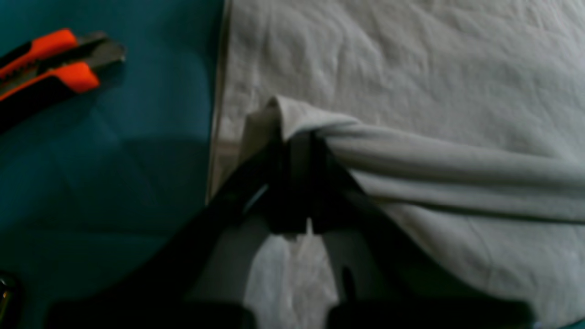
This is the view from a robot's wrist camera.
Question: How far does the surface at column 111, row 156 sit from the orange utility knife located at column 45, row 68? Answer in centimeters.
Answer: 5.2cm.

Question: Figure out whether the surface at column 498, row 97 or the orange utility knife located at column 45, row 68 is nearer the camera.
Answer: The orange utility knife located at column 45, row 68.

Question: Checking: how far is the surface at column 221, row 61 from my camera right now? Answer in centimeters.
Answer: 14.0cm.

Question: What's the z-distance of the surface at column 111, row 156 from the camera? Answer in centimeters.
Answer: 12.5cm.

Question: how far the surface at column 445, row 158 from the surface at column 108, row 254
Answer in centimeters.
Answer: 18.9cm.

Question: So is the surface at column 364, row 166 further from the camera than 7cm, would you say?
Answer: Yes.

